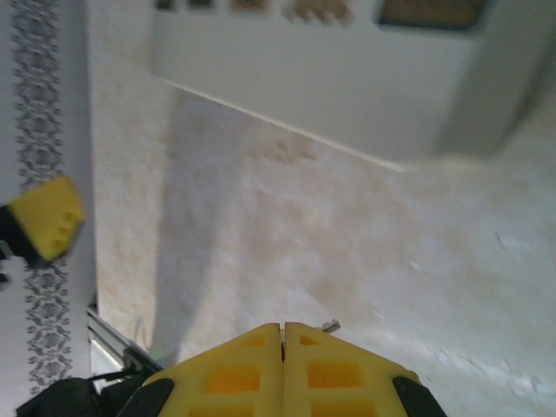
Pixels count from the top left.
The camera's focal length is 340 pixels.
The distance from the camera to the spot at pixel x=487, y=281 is 180 mm.
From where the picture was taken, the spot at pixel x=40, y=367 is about 653 mm away.
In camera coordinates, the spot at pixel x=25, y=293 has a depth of 633 mm.
